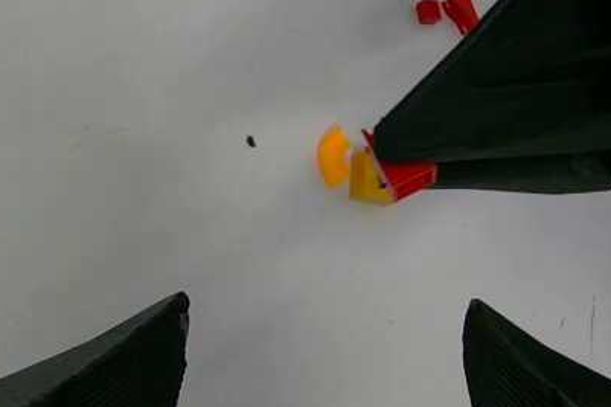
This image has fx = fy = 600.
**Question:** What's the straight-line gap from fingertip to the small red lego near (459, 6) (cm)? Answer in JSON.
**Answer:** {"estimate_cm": 40.6}

